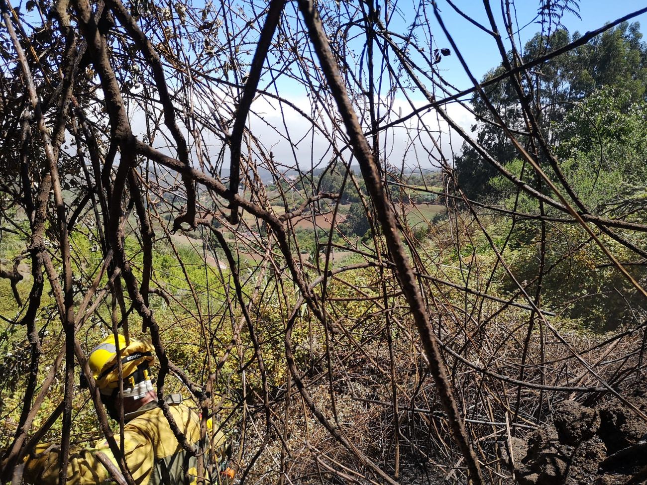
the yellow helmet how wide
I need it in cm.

21 centimetres

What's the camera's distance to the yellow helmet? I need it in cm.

187 centimetres

